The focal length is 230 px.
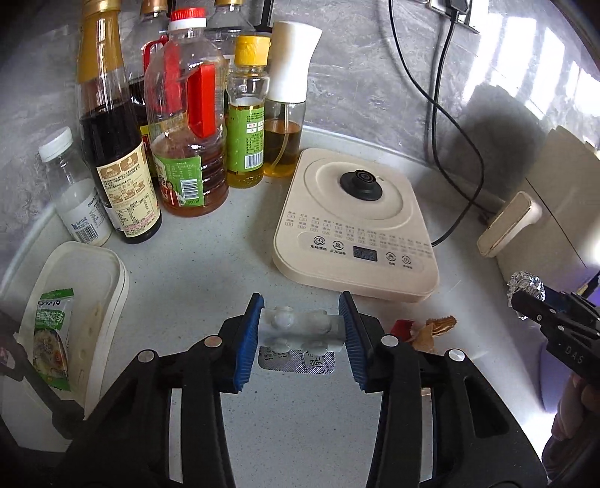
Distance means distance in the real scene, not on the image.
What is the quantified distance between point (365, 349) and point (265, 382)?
11.0 centimetres

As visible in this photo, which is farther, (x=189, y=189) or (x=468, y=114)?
(x=468, y=114)

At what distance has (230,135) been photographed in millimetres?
229

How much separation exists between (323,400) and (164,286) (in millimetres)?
165

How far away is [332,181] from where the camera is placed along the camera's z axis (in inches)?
10.81

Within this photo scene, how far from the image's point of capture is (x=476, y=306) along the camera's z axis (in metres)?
0.216

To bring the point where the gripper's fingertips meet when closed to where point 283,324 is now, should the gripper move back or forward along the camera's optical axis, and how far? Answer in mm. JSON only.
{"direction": "back", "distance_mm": 29}

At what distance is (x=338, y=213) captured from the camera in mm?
237

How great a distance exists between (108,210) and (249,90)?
0.186m

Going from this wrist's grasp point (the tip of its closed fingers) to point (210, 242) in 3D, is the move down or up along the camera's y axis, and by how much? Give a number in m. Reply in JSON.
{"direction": "up", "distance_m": 0.033}

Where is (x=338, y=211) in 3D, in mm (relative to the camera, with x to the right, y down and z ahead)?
(41, -31, 240)

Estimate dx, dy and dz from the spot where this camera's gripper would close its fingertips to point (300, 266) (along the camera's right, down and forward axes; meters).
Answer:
(0.001, -0.014, 0.056)

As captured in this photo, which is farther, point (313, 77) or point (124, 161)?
point (313, 77)

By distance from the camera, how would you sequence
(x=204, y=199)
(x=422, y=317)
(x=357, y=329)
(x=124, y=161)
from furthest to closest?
(x=204, y=199) > (x=422, y=317) > (x=124, y=161) > (x=357, y=329)

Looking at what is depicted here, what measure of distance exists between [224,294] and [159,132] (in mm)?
158

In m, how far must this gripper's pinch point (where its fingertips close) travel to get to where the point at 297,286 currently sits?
0.074

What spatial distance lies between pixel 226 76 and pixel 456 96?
31.3 centimetres

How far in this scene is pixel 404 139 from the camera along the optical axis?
30.8 centimetres

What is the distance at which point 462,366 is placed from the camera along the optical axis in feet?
0.183

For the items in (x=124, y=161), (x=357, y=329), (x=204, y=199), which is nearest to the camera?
(x=357, y=329)

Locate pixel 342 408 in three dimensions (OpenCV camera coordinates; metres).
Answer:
(0.032, 0.127, 0.139)

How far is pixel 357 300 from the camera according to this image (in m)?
0.203

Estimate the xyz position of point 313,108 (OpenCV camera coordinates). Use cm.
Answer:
(2.1, -19.4, 30.0)

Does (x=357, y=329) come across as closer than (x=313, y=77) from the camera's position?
Yes

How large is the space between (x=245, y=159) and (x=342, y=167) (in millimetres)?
131

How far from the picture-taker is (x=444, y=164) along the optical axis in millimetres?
319

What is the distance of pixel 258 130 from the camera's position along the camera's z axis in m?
0.234
